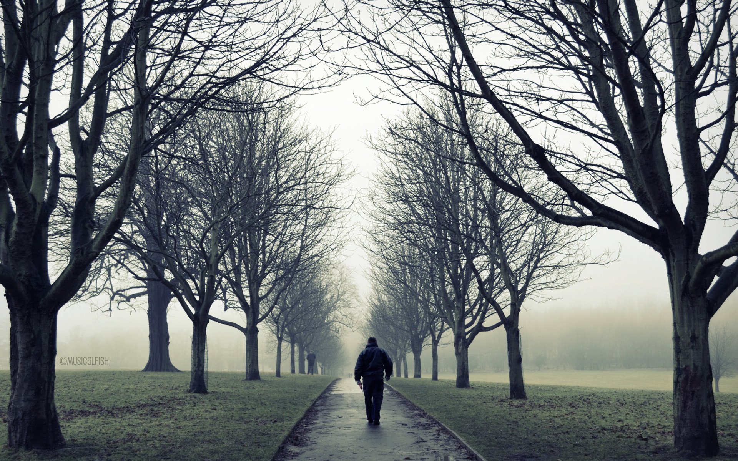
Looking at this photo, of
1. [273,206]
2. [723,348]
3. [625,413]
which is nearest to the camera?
[625,413]

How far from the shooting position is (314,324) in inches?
1790

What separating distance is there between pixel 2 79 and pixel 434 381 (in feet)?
79.8

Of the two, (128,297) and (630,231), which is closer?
(630,231)

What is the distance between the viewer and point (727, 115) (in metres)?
7.81

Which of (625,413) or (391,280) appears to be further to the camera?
(391,280)

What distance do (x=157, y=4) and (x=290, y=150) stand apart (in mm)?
12228

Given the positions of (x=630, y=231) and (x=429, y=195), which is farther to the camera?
(x=429, y=195)

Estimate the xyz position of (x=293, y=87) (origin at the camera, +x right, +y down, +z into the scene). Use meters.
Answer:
(-1.15, -2.18, 8.45)

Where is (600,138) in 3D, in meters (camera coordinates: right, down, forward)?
(3.19, -1.26, 7.66)

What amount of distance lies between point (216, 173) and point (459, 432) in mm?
8038

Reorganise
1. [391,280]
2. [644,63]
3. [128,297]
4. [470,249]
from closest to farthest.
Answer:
1. [644,63]
2. [470,249]
3. [128,297]
4. [391,280]

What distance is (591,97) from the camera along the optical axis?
9188 mm

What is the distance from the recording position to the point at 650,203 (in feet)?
26.0

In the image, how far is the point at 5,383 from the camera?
1614 cm

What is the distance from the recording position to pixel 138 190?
1917cm

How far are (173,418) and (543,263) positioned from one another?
1319cm

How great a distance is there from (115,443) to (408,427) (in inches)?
203

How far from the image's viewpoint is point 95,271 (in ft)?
72.2

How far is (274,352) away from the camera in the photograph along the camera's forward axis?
76.2m

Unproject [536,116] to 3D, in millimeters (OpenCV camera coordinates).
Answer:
(2323, -1576, 7707)

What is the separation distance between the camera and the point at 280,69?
830cm

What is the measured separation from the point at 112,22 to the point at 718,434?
37.5 ft
